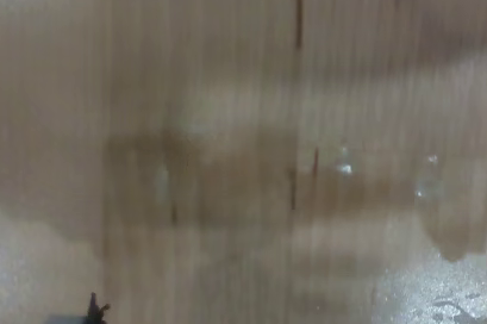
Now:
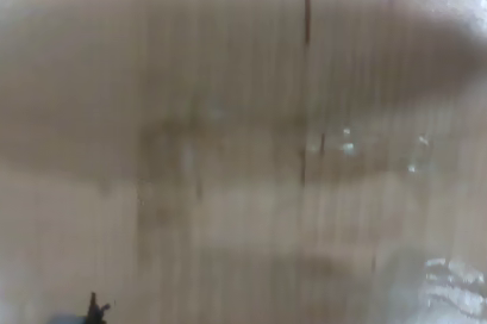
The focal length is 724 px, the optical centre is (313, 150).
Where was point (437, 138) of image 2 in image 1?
[447, 159]
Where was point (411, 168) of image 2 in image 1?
[418, 192]
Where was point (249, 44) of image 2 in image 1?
[231, 50]
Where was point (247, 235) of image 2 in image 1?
[229, 267]
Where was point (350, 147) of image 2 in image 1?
[348, 168]
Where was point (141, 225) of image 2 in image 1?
[107, 256]
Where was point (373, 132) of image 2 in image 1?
[374, 151]
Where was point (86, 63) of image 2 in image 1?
[42, 71]
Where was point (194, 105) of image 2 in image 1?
[168, 119]
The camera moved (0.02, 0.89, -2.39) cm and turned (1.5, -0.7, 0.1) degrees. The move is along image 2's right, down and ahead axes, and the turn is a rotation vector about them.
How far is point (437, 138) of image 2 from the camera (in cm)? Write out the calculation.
Same point in image 1: (447, 159)
Lens distortion: small
Corrected for the turn = (447, 159) rotated by (-1.5, 0.7, -0.1) degrees = (456, 178)
Parallax in y = 178 − 138 = 40 px
Pixels from centre = 178 − 150 = 28 px
Depth = (focal length × move down − pixels from centre × move ahead) / parallax = (724 × 0.89 − 28 × (-2.39)) / 40 = (644.36 − (-66.92)) / 40 = 711.28 / 40 = 17.8 cm
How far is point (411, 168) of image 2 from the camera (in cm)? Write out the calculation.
Same point in image 1: (418, 192)
Lens distortion: small
Corrected for the turn = (418, 192) rotated by (-1.5, 0.7, -0.1) degrees = (427, 211)
Parallax in y = 211 − 168 = 43 px
Pixels from centre = 211 − 150 = 61 px
Depth = (focal length × move down − pixels from centre × move ahead) / parallax = (724 × 0.89 − 61 × (-2.39)) / 43 = (644.36 − (-145.79)) / 43 = 790.15 / 43 = 18.4 cm
